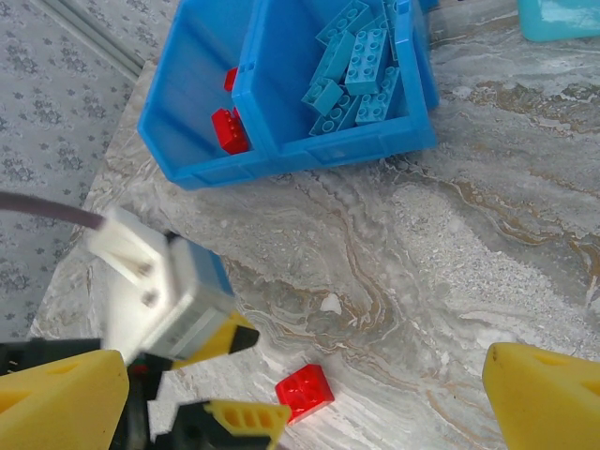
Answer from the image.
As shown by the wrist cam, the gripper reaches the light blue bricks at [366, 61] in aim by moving up.
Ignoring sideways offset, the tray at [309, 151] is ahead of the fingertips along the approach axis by 27.1 centimeters.
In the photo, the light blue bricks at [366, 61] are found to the right of the gripper.
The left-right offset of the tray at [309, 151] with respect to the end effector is 0.8 centimeters right.
